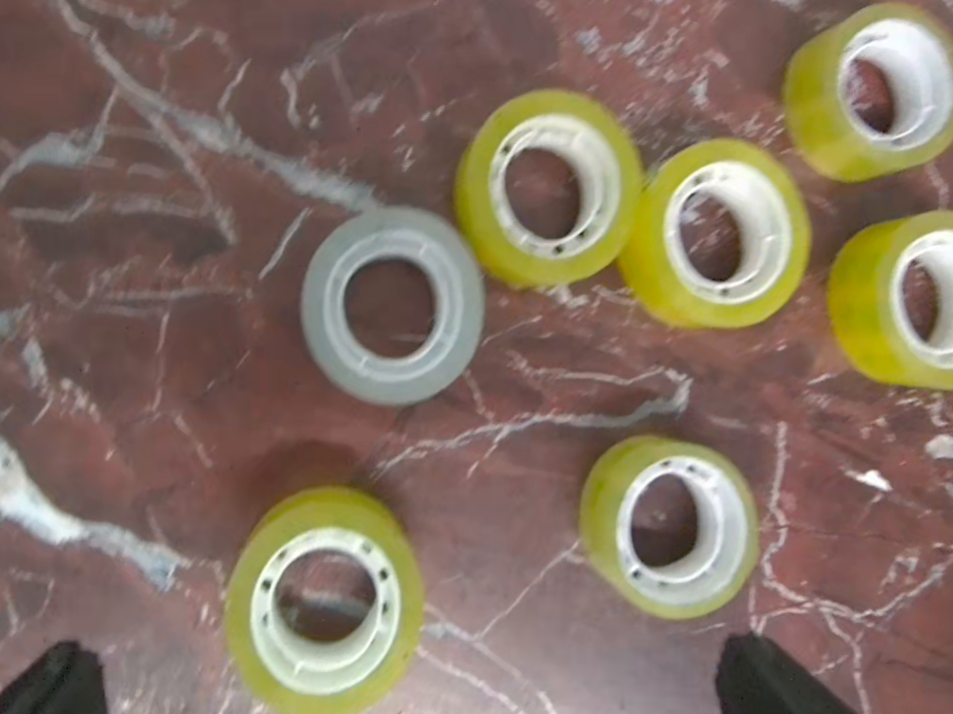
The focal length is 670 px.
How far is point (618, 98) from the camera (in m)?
0.20
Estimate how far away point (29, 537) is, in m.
0.17
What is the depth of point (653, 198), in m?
0.18
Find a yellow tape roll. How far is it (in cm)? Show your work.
Location: (940, 242)
Edges: (923, 215), (923, 386)
Size in pixels = 386 - 215 = 171 px
Actual size ≈ 4.5 cm
Depth = focal length × actual size / size in pixels = 670 × 4.5 / 171 = 17.6 cm
